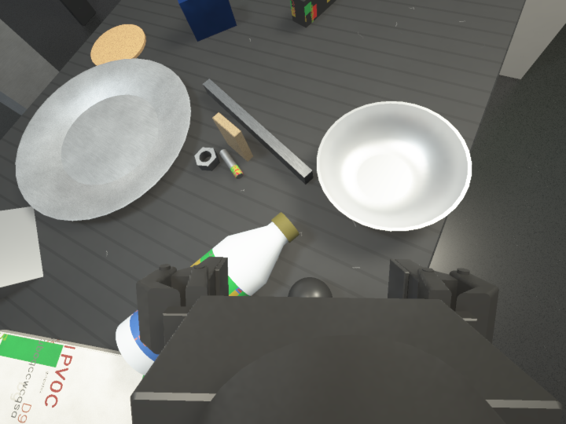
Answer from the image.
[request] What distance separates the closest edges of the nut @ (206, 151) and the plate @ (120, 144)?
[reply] ~19 mm
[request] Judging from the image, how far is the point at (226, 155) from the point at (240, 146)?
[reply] ~36 mm
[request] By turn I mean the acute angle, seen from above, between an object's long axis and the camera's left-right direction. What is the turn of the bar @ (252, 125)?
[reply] ~49 degrees
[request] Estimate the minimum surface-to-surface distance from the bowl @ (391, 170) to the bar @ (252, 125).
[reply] ~14 mm
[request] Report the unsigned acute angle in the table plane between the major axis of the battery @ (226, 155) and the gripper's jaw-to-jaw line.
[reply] ~55 degrees
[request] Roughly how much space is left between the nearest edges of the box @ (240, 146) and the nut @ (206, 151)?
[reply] ~19 mm
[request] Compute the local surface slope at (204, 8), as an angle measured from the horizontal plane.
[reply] ~90 degrees
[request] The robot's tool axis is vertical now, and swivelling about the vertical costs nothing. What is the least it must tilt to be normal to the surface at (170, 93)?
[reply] ~15 degrees
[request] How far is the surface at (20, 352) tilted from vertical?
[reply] ~90 degrees
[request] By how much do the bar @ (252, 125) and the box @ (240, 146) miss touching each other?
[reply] ~19 mm
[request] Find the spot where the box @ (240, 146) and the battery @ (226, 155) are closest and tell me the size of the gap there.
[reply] ~8 mm
